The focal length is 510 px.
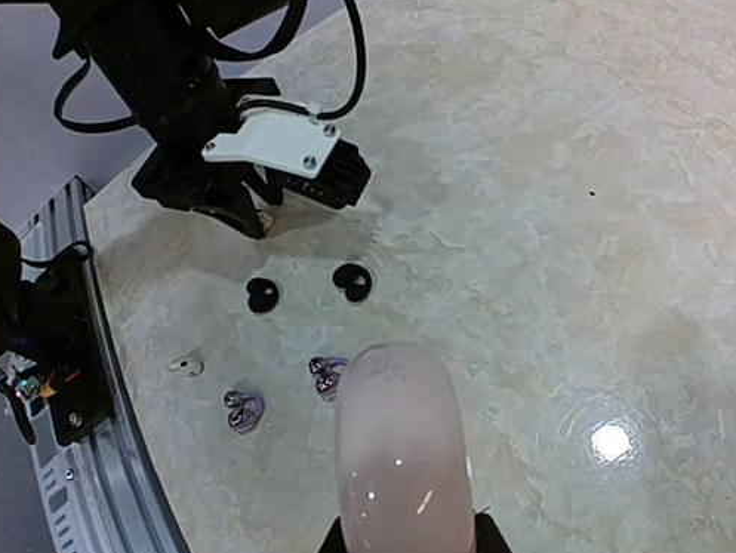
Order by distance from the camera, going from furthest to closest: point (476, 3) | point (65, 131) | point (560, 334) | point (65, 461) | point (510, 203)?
1. point (65, 131)
2. point (476, 3)
3. point (65, 461)
4. point (510, 203)
5. point (560, 334)

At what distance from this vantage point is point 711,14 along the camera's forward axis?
342 millimetres

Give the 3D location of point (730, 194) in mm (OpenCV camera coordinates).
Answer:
(241, -55, 274)

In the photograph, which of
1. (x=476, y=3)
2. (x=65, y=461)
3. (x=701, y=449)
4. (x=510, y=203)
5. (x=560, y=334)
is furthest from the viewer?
(x=476, y=3)

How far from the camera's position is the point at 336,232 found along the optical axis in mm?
364

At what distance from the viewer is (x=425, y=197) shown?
13.82 inches

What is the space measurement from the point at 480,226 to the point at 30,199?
528mm

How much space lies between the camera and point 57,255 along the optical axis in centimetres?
45.7

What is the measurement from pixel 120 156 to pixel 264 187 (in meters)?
0.293

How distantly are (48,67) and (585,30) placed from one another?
52.3 cm

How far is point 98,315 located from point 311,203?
0.729 feet

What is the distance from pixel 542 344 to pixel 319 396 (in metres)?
0.141

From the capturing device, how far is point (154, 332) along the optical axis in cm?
38.2

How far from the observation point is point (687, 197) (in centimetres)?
28.4

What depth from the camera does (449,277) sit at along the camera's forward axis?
12.54 inches

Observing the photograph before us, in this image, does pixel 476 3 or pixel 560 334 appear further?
pixel 476 3

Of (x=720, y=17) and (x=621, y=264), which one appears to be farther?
(x=720, y=17)

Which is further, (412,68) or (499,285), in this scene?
(412,68)

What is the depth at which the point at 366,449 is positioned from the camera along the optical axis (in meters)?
0.073

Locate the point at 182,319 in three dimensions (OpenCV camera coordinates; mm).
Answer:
(-145, 33, 378)

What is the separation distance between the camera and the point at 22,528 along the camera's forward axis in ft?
1.135

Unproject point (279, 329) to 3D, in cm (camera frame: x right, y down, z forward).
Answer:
(-6.1, 3.7, 34.4)

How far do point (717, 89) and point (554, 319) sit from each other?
0.237 meters
